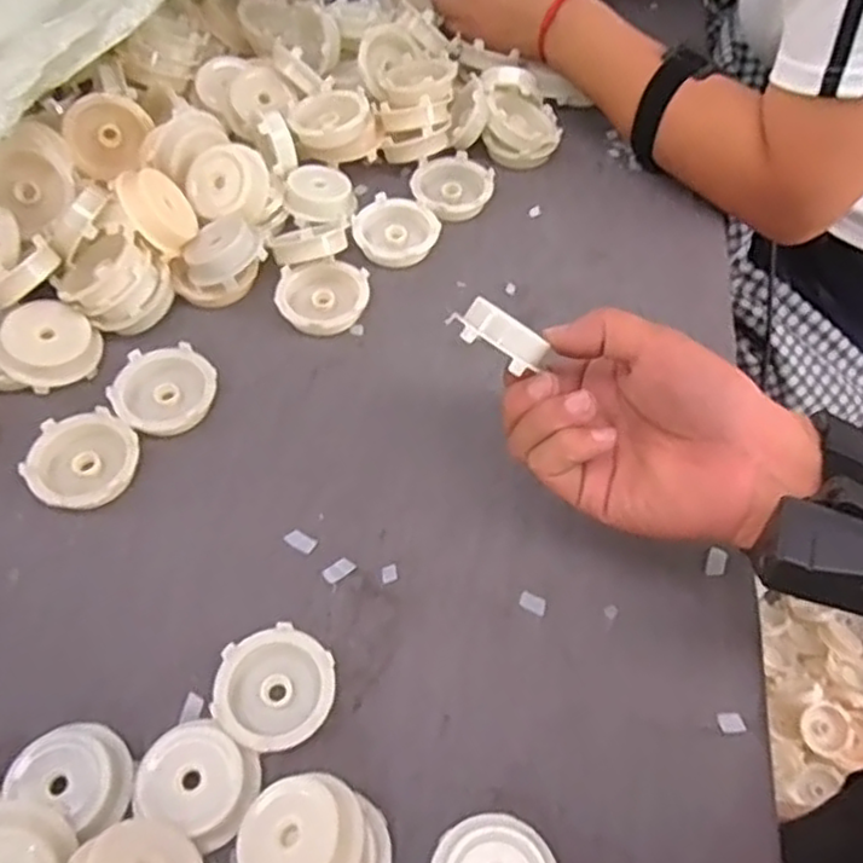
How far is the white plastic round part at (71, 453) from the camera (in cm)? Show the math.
Opposite edges: (19, 463), (138, 463)
True size ≈ 6.6 cm
Size in the image = 138 - 19 = 119 px
Focal length ≈ 780 px
Depth = focal length × true size / size in the image = 780 × 6.6 / 119 = 43.3 cm
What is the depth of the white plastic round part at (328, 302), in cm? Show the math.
Opposite edges: (273, 297), (369, 297)
True size ≈ 6.2 cm
Size in the image = 369 - 273 = 96 px
Depth = focal length × true size / size in the image = 780 × 6.2 / 96 = 50.4 cm
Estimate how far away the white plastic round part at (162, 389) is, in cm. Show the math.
Opposite edges: (106, 389), (217, 389)
True size ≈ 6.5 cm
Size in the image = 217 - 106 = 111 px
Depth = focal length × true size / size in the image = 780 × 6.5 / 111 = 45.7 cm
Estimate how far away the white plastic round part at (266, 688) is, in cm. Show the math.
Opposite edges: (278, 623), (278, 752)
True size ≈ 6.1 cm
Size in the image = 752 - 623 = 129 px
Depth = focal length × true size / size in the image = 780 × 6.1 / 129 = 36.9 cm
